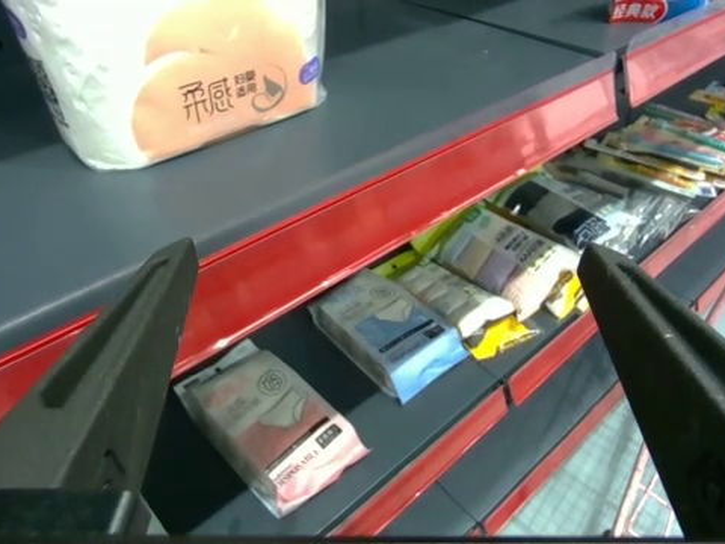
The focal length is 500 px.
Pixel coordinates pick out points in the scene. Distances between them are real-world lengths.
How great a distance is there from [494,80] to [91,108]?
25.4cm

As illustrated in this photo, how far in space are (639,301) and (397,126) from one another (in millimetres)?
216

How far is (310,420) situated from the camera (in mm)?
586

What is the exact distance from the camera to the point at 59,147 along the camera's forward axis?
0.29 metres

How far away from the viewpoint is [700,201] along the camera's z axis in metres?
0.97

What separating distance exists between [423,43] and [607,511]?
3.430 feet

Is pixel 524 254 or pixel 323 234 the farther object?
pixel 524 254

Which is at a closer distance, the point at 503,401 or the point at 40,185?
the point at 40,185

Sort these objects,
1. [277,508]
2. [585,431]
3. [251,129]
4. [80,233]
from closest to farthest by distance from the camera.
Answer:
[80,233]
[251,129]
[277,508]
[585,431]

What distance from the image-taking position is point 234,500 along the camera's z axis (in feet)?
1.83

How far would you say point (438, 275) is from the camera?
781 mm

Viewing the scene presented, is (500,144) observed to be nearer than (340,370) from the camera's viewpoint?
Yes

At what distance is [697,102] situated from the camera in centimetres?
126.9

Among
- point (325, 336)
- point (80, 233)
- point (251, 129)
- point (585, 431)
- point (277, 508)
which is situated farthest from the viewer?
point (585, 431)

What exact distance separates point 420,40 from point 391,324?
379 mm

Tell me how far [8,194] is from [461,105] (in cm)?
26.2

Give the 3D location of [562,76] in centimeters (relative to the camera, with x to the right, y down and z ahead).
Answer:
(13.9, -13.6, 34.8)

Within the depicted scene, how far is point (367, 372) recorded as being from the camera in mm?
679

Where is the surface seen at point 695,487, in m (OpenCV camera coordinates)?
(0.057, 0.037, 0.085)

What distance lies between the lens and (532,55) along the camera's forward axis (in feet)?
1.29

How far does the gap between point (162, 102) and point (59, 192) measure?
2.78 inches

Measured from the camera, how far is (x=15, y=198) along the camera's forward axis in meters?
0.25

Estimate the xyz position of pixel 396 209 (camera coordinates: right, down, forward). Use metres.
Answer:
(0.019, -0.035, 0.277)
